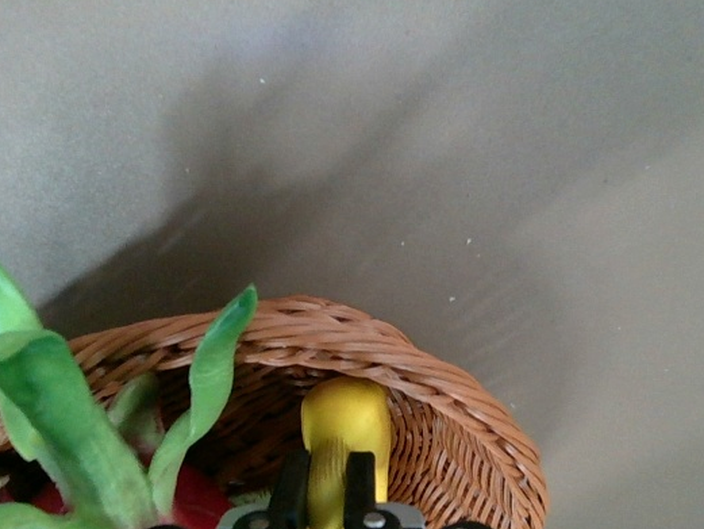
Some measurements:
Is the point at column 422, row 6 at less than 7 centimeters from the camera?
Nope
Is the point at column 446, row 351 at less than 10 centimeters from the camera?
Nope
Is the point at column 670, row 48 at less than 11 centimeters from the camera?
Nope
Is the point at column 277, row 226 at less than 50 centimeters from the camera?
Yep
